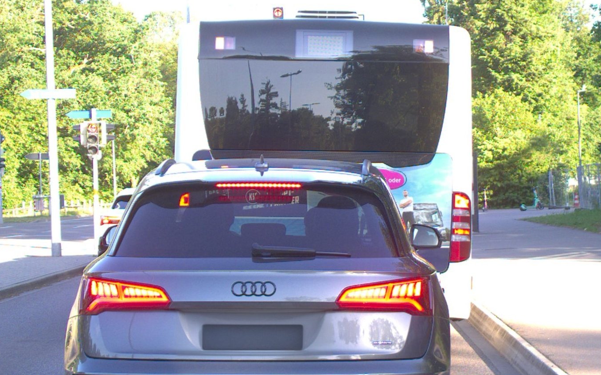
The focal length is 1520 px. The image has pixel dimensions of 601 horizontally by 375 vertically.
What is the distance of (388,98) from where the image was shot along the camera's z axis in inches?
495

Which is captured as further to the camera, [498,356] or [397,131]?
[498,356]

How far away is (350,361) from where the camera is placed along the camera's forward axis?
6803 mm

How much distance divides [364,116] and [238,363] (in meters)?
6.02

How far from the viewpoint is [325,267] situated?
688cm

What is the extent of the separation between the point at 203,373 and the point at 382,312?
2.80 ft

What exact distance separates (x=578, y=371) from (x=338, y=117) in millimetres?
3030

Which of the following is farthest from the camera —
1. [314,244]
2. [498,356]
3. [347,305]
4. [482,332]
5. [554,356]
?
[482,332]

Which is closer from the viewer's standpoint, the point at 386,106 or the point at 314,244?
the point at 314,244

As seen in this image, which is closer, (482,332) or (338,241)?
(338,241)

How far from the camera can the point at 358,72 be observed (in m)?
12.6

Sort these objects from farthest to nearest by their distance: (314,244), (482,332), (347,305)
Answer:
(482,332), (314,244), (347,305)

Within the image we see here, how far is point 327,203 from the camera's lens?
23.3 feet

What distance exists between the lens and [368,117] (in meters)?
12.6

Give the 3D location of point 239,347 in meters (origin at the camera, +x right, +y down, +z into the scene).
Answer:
(-0.27, 0.72, 6.85)

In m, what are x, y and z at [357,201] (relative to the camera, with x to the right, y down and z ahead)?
(0.27, 0.07, 7.26)

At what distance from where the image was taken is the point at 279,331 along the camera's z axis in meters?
6.83

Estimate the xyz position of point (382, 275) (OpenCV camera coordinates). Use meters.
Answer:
(0.37, 0.40, 6.89)

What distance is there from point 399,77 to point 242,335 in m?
6.06

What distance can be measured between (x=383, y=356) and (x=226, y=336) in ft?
2.33

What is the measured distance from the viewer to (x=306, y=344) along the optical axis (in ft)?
22.3

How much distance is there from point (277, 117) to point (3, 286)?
10.0 m

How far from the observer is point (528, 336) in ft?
44.4
